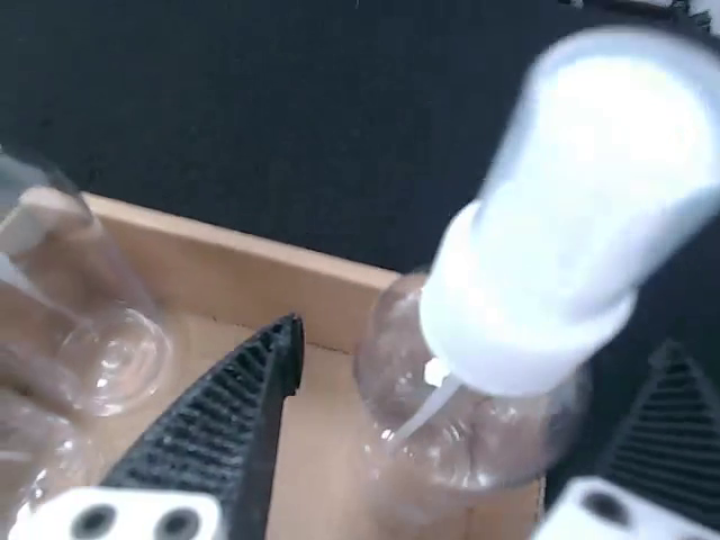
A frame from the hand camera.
Of point <575, 333> and point <208, 278>, the one nearer the lens is point <575, 333>.
Of point <291, 151> and point <153, 252>, the one nearer the lens is point <153, 252>.
Of point <428, 261> and point <288, 115>, the one nearer the lens is point <428, 261>.
distance from point <291, 151> to point <575, 333> is roughly 208 millimetres
